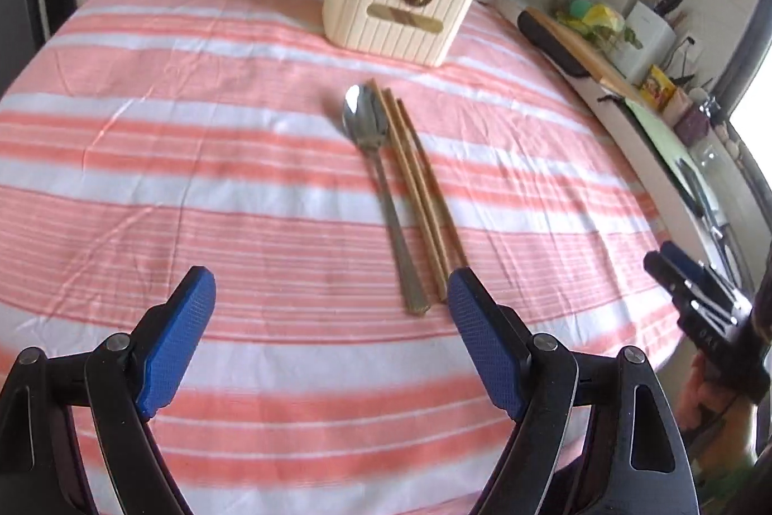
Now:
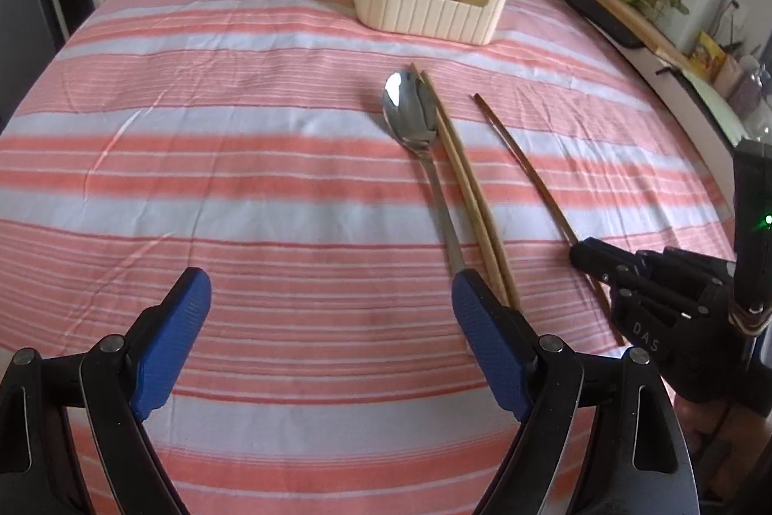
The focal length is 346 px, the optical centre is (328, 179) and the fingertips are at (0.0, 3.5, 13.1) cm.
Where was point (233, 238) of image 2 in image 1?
[216, 208]
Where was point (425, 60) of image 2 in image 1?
[381, 76]
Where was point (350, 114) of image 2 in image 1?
[313, 117]
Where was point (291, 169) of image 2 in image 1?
[264, 158]
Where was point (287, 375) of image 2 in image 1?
[260, 318]
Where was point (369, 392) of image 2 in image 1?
[328, 336]
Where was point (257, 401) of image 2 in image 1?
[235, 340]
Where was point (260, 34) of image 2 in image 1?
[240, 43]
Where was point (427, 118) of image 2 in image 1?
[379, 124]
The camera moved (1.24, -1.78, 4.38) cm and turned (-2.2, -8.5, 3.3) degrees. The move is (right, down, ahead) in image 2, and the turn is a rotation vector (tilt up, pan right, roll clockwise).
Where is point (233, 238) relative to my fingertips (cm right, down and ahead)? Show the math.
Match in image 1: (216, 208)
Lens distortion: small
With the camera's turn undone = (216, 208) rotated by (2.2, 8.5, -3.3) degrees = (272, 199)
Disparity in x = 272 - 233 = 39 px
Pixels from centre = 272 - 328 = -56 px
Depth = (focal length × move right - pixels from centre × move ahead) / disparity = (346 × 1.24 - (-56) × 4.38) / 39 = (429.04 - (-245.28)) / 39 = 674.32 / 39 = 17.3 cm
Right of the camera ≈ -5.0 cm
Down from the camera ≈ 3.1 cm
Offset = (right, down, depth) - fingertips = (-5.0, 3.1, 17.3) - (0.0, 3.5, 13.1) = (-5.0, -0.4, 4.2) cm
Would closing now pinch that exact spot? no
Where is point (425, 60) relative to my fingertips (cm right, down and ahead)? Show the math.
Match in image 1: (381, 76)
Lens distortion: small
With the camera's turn undone = (381, 76) rotated by (2.2, 8.5, -3.3) degrees = (429, 53)
Disparity in y = 53 - 60 = -7 px, too small to triangulate
Estimated depth ≈ 30.2 cm
Right of the camera ≈ 9.0 cm
Down from the camera ≈ -11.2 cm
Offset = (right, down, depth) - fingertips = (9.0, -11.2, 30.2) - (0.0, 3.5, 13.1) = (9.0, -14.7, 17.1) cm
Would closing now pinch that exact spot? no
